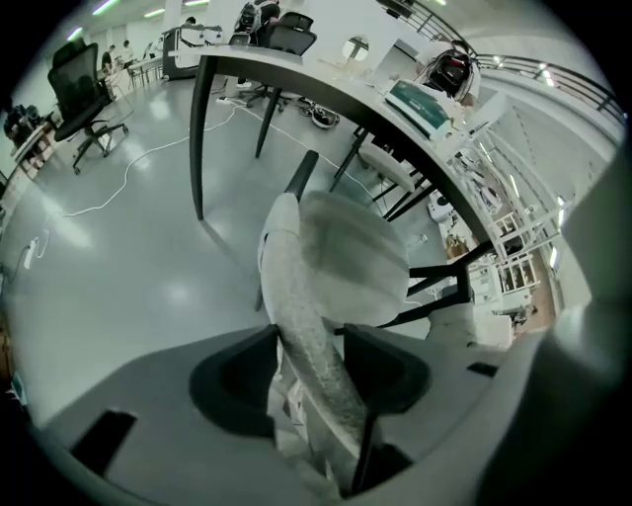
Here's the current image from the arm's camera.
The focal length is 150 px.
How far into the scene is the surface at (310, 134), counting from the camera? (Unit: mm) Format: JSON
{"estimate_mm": 1371}
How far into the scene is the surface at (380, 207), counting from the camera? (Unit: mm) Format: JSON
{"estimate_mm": 1326}
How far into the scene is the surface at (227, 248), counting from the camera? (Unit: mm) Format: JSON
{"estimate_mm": 696}
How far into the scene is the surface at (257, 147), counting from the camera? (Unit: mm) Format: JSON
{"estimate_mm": 879}
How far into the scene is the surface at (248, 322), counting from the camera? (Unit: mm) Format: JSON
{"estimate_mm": 620}
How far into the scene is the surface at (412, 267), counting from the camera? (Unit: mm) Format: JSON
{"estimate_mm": 1206}
